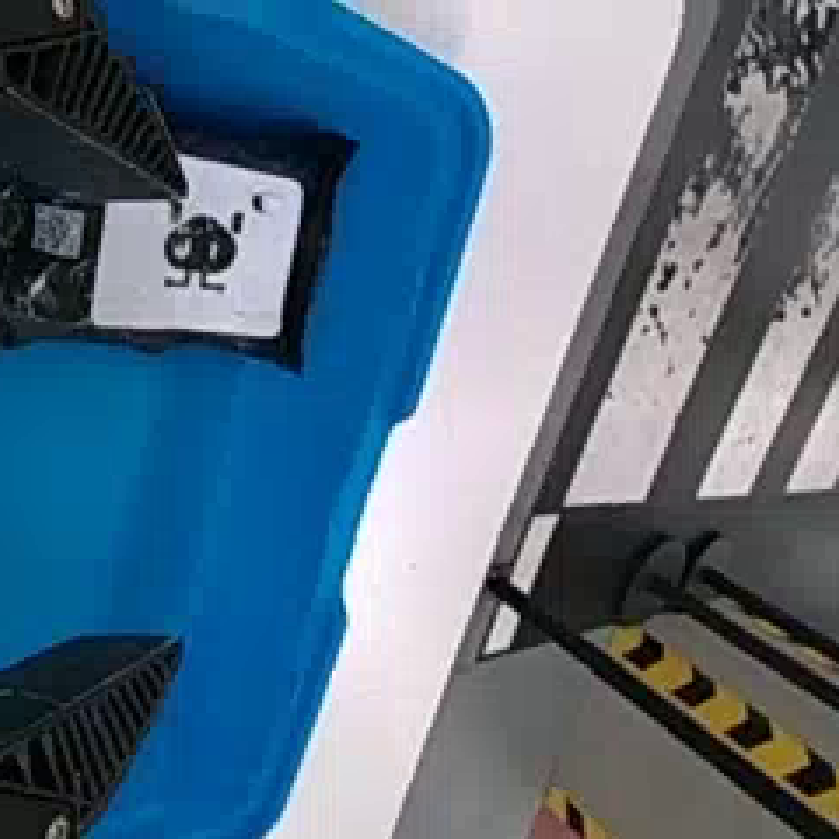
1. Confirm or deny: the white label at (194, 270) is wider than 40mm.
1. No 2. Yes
2
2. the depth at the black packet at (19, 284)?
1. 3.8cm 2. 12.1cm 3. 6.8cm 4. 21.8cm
4
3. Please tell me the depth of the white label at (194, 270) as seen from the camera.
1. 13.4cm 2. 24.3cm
2
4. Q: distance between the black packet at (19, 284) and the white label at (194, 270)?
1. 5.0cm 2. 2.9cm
1
